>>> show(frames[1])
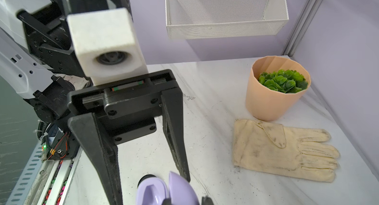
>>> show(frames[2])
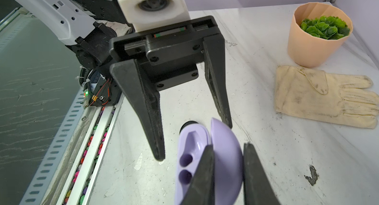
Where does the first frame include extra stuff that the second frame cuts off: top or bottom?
top

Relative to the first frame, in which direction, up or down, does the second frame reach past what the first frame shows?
down

